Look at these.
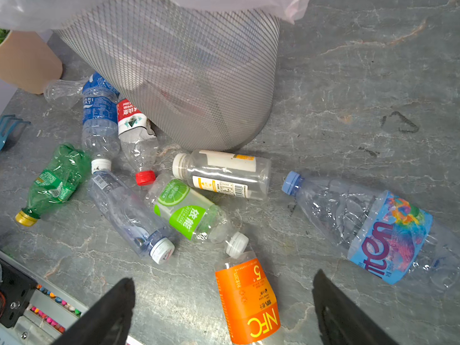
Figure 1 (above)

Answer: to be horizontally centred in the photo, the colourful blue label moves left.
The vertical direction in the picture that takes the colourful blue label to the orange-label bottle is down.
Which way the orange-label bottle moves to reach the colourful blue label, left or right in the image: right.
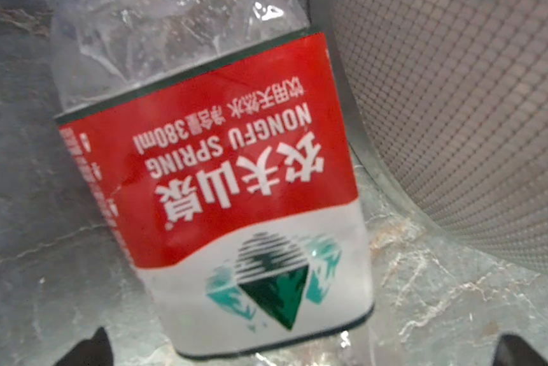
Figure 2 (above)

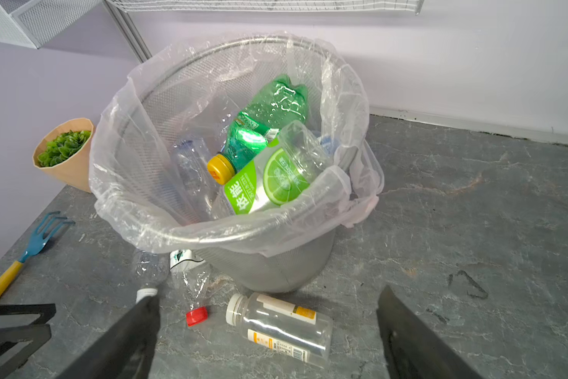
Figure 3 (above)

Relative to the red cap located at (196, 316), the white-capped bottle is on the right in the image.
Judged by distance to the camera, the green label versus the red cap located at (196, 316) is closer.
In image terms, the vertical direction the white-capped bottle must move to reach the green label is up.
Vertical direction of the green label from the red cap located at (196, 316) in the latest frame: up
